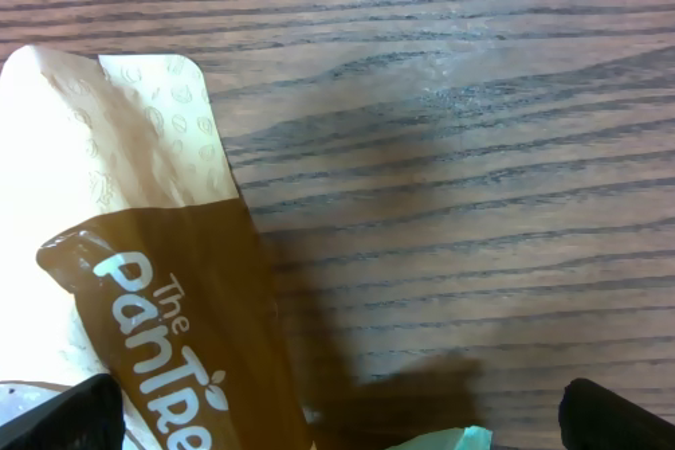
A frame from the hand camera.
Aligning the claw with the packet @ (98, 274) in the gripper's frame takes 5.2cm to the left and 2.8cm up.
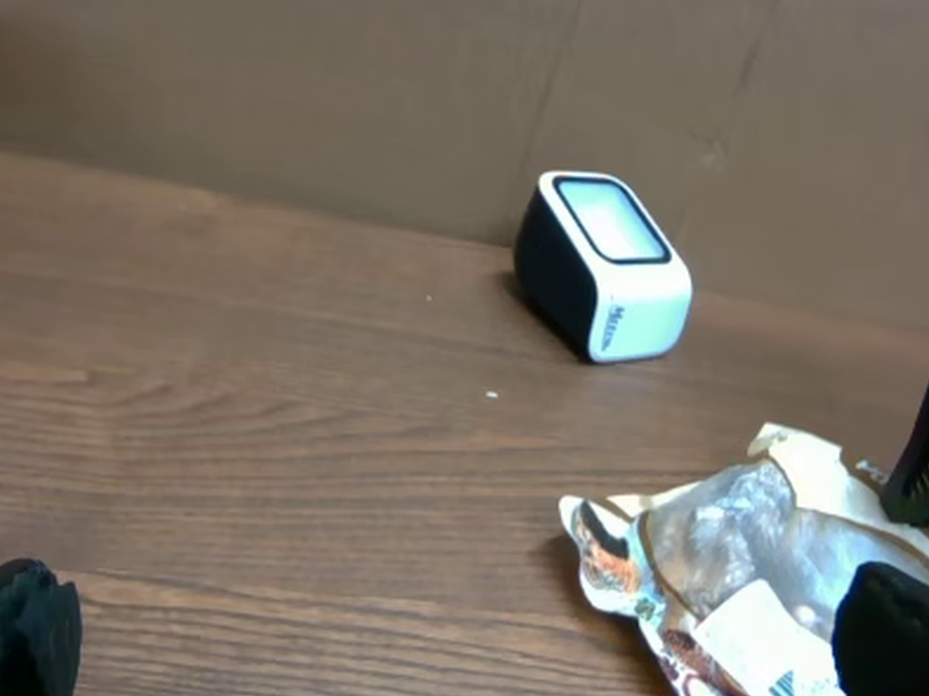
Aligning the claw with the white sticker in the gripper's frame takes 12.6cm to the right and 16.0cm down.
